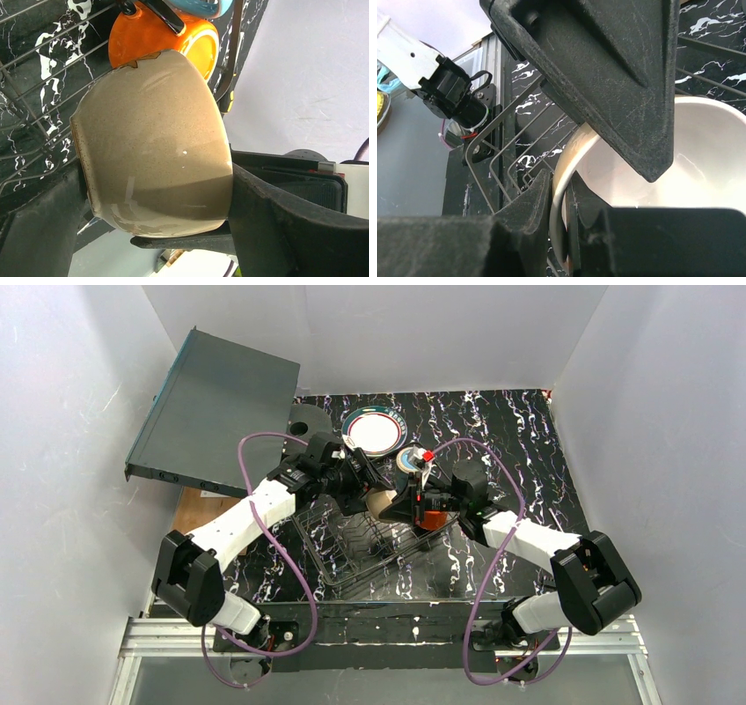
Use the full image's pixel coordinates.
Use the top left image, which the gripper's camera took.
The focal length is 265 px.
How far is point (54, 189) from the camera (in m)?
0.098
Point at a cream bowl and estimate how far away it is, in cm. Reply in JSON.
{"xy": [154, 124], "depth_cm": 11.4}
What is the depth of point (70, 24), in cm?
25.9
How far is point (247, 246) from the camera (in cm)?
10.2
